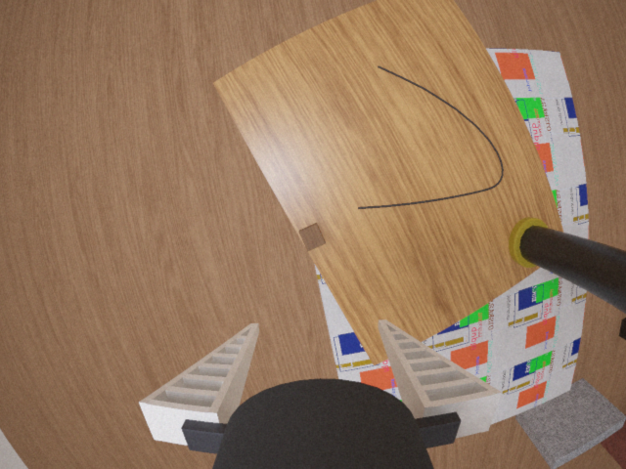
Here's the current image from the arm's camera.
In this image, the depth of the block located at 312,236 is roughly 0.47 meters.
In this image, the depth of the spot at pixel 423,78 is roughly 0.44 meters.
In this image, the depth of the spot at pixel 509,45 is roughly 1.14 meters.
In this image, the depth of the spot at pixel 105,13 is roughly 1.17 meters.
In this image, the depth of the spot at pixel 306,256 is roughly 1.35 meters.
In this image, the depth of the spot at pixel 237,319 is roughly 1.41 meters.
